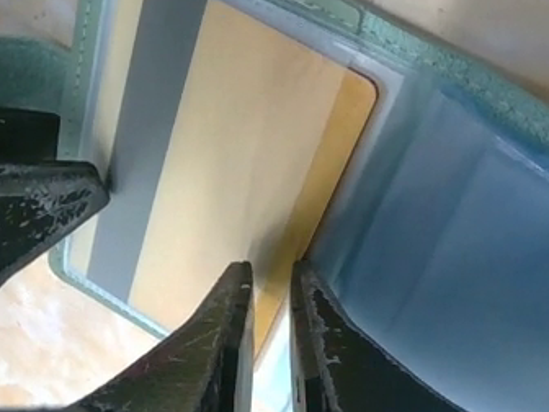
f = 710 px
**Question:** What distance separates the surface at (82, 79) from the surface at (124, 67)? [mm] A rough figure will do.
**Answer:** 14

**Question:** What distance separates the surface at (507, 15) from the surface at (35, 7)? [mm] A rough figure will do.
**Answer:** 105

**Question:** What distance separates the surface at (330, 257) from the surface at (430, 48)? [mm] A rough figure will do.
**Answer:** 47

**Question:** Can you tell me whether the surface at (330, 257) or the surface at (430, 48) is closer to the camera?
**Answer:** surface at (430, 48)

